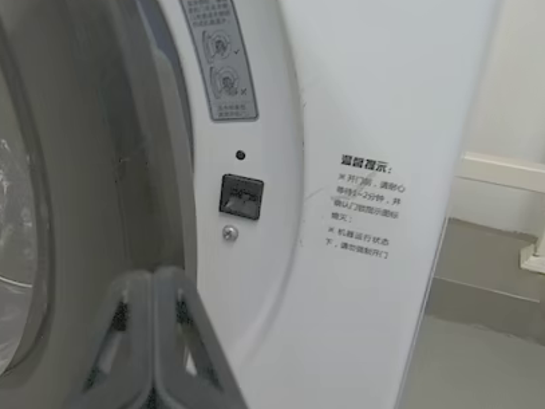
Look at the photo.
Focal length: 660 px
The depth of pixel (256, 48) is 0.328 m.
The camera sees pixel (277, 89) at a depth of 0.329 m.
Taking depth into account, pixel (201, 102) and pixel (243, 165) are 0.040 m apart.
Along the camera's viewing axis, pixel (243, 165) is 0.352 m out.
